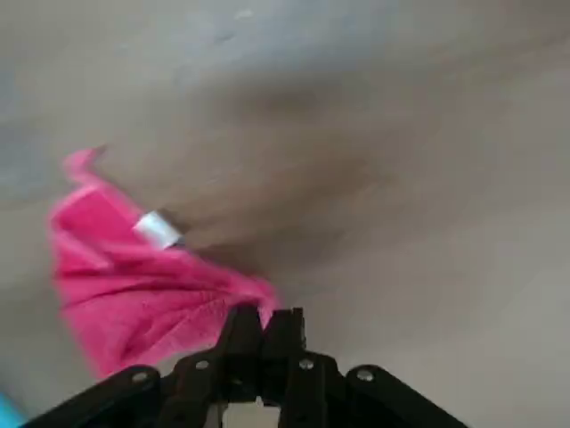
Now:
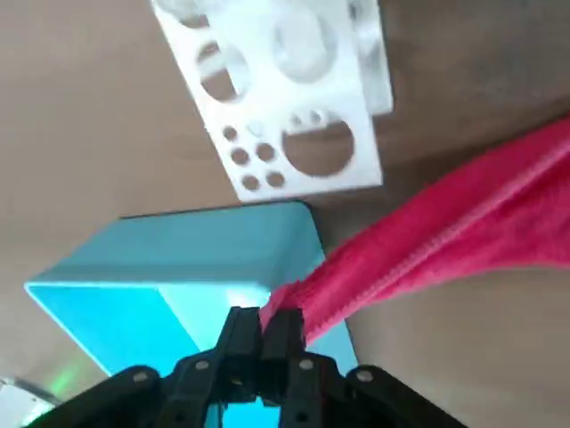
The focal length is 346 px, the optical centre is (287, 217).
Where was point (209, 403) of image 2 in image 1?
on the gripper
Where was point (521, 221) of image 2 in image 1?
[91, 285]
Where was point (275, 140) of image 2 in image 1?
out of view
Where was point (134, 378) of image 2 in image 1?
on the gripper
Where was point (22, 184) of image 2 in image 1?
out of view
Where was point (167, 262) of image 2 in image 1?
out of view
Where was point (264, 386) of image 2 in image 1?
on the gripper
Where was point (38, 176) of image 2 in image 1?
out of view
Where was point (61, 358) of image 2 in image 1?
out of view
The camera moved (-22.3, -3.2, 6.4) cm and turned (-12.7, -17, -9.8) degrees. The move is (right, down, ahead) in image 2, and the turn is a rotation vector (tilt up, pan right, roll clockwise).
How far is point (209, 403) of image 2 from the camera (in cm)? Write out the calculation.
Match in image 1: it moves with the camera, so can't triangulate
Estimated depth ≈ 8.5 cm
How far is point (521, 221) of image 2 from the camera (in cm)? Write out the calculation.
Match in image 1: (91, 285)
Lens distortion: small
Corrected for the turn = (91, 285) rotated by (12.7, 17, 9.8) degrees = (210, 182)
Disparity in x = 210 - 521 = -311 px
Pixels from centre = 210 - 287 = -77 px
Depth = (focal length * move right - pixels from centre * move ahead) / disparity = (346 * (-22.3) - (-77) * 6.4) / (-311) = (-7715.8 - (-492.8)) / (-311) = -7223 / (-311) = 23.2 cm
